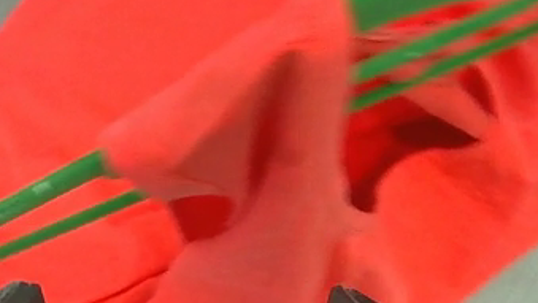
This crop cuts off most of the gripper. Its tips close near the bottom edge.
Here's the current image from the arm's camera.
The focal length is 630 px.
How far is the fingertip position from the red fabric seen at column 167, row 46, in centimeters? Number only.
39.1

